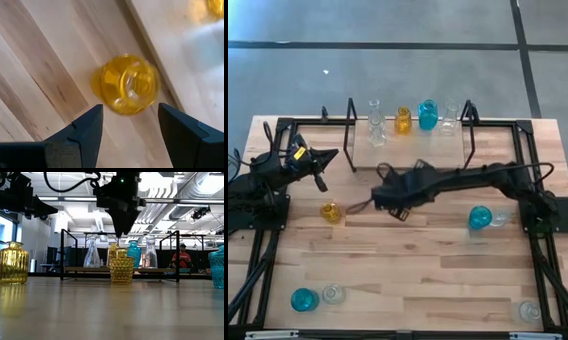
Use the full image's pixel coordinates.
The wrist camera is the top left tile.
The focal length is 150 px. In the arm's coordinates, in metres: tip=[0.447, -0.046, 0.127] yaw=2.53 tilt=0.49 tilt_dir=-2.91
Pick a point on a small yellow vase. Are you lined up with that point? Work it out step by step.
Small yellow vase: pixel (127, 84)
Spot straight below the gripper: (109, 102)
Error right in the picture ≈ 0.014 m
Error up in the picture ≈ 0.020 m
Picture right, in the arm's axes = (cos(yaw), sin(yaw)) = (cos(2.53), sin(2.53)) = (-0.819, 0.574)
Picture up, in the arm's axes = (-sin(yaw), cos(yaw)) = (-0.574, -0.819)
Move = error right × picture right + error up × picture up = 0.014 × (-0.819, 0.574) + 0.020 × (-0.574, -0.819) = (-0.023, -0.008) m
Target = tip + move = (0.447, -0.046) + (-0.023, -0.008) = (0.424, -0.054) m
Distance to move = √((-0.023)² + (-0.008)²) = 0.024 m
Lined up (within 0.02 m)? 0.024 ≥ 0.02, so no
